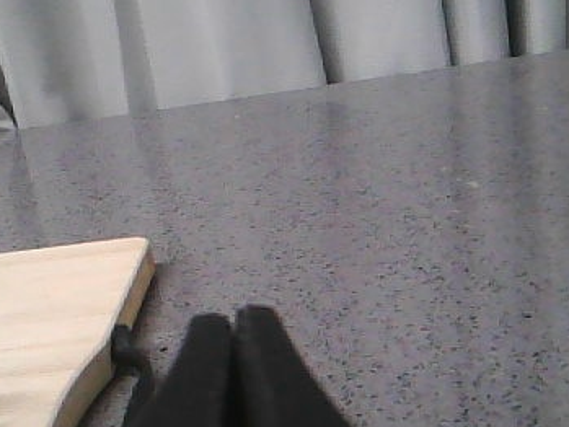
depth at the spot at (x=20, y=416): 28cm
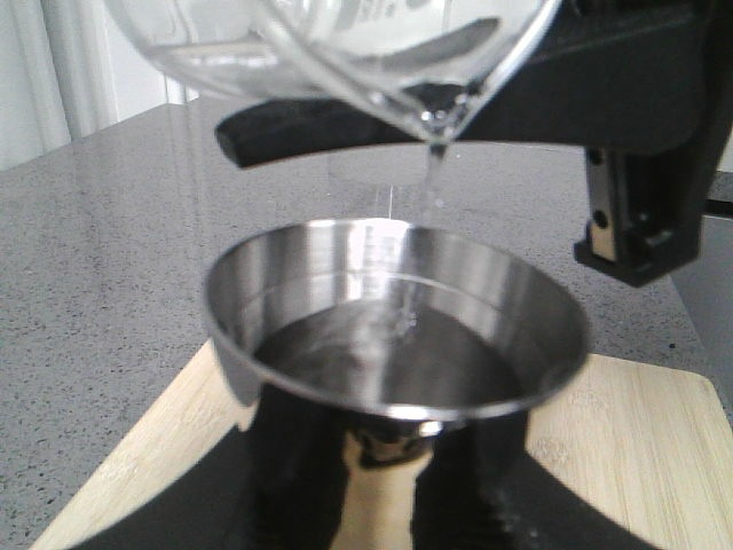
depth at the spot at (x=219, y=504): 7cm
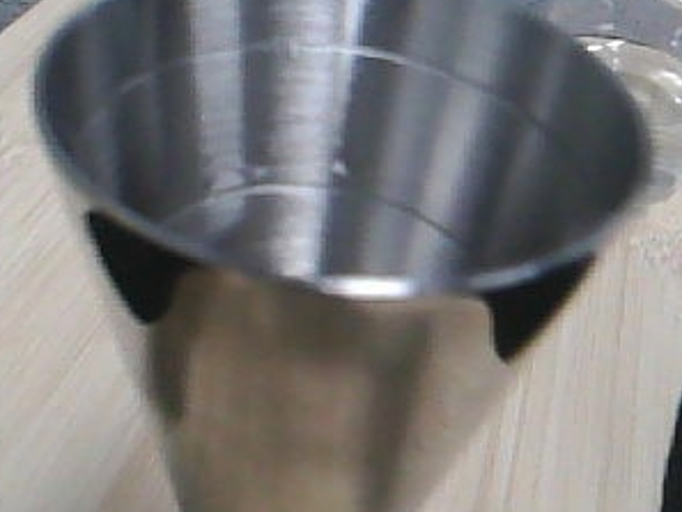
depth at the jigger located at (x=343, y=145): 11cm
